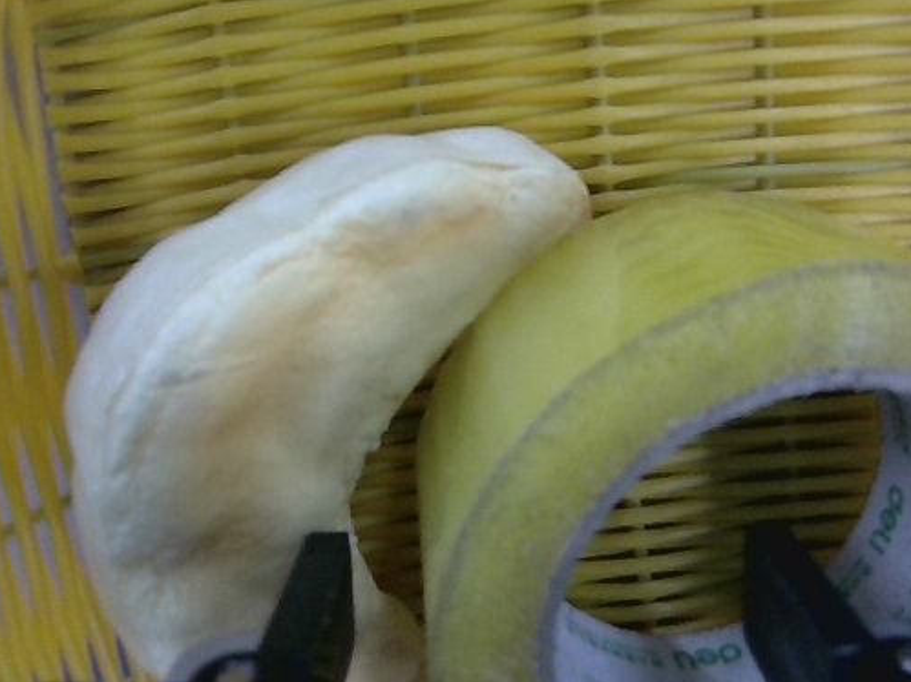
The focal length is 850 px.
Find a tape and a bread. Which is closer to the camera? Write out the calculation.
Tape: pixel (625, 351), depth ~ 11.1 cm
Bread: pixel (261, 371), depth ~ 13.1 cm
Compare the depths: 11.1 < 13.1
Answer: tape
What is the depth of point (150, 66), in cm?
16.0
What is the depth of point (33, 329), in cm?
16.1
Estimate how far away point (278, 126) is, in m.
0.162
